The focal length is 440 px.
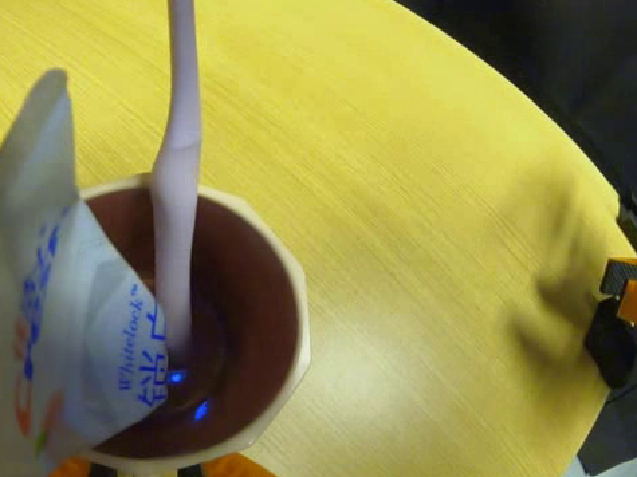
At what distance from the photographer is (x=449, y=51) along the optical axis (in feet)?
1.297

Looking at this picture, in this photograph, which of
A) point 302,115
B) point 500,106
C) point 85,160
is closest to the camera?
point 85,160

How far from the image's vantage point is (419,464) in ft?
0.720

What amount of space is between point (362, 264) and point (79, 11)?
11.96 inches

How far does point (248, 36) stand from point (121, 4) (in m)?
0.111

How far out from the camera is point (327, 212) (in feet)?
0.837

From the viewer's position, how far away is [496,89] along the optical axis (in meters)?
0.395

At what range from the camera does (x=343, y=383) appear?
218 millimetres

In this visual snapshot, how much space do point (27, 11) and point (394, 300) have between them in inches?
14.47

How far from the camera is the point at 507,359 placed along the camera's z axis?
0.879ft

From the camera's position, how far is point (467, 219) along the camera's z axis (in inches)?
11.69

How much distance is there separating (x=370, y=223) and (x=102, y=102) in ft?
0.616

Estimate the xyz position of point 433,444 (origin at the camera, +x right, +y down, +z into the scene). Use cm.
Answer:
(8.1, 13.2, 22.6)

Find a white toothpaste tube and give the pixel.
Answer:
(19, 332)

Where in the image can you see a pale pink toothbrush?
(173, 157)

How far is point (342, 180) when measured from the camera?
0.269 m

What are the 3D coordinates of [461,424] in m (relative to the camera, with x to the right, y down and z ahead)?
(0.101, 0.124, 0.238)

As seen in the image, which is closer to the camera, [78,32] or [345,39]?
[78,32]
